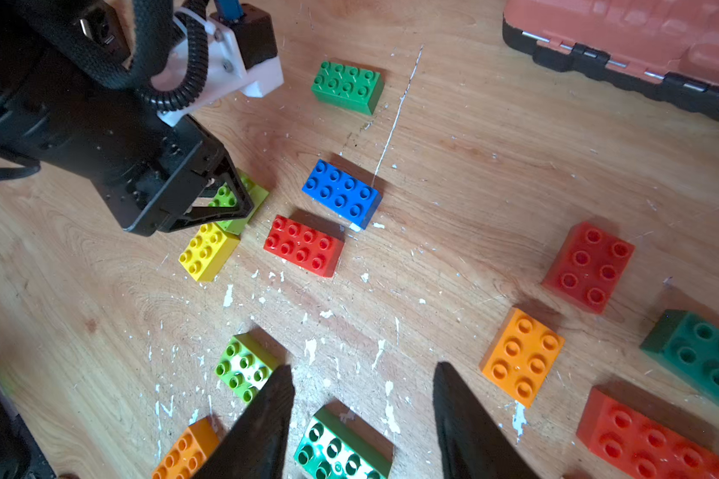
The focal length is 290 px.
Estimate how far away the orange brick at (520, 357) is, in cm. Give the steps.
Physical span ≈ 4.8 cm
Opposite edges: (502, 390), (540, 322)
Span in the image = √((540 - 502)² + (390 - 322)²) = 78 px
Depth = focal length · physical span / span in the image = 290 · 4.8 / 78 = 17.8 cm
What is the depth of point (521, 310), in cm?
21.1
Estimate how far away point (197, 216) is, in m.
0.217
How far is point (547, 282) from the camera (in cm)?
19.9
